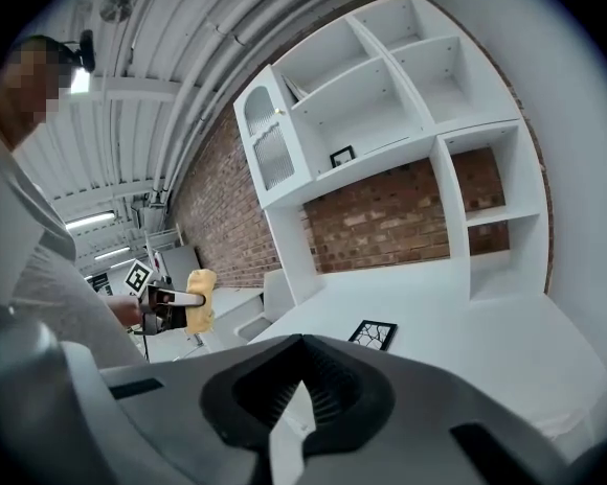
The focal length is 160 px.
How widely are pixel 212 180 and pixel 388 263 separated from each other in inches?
71.47

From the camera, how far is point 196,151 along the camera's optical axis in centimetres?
170.5

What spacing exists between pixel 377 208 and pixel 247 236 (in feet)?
3.543

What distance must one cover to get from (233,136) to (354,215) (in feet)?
4.200

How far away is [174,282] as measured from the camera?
1.777 meters

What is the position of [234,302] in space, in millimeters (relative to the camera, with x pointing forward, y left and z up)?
(1185, 565, -488)

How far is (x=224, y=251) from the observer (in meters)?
1.680

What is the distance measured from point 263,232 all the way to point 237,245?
43.9cm

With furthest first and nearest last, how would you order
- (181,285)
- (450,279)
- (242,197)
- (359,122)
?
(181,285) → (242,197) → (359,122) → (450,279)

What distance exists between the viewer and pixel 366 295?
2.132ft

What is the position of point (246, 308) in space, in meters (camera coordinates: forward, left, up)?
(1.140, 0.451, -0.517)

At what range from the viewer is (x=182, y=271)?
1.918m

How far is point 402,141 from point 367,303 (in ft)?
1.883

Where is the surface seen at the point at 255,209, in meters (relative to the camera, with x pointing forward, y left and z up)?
(1.240, 0.382, 0.268)

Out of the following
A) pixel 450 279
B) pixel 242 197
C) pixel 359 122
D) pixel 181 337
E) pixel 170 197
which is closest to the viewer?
pixel 450 279

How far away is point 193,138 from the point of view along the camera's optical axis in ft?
4.646

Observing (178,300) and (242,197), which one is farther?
(242,197)

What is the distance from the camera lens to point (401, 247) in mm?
701

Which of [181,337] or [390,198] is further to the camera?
[181,337]

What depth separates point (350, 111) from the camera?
1.991 feet

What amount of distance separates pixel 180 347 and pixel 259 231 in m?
2.386

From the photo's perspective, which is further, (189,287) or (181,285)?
(181,285)

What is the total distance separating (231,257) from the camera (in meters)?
1.613
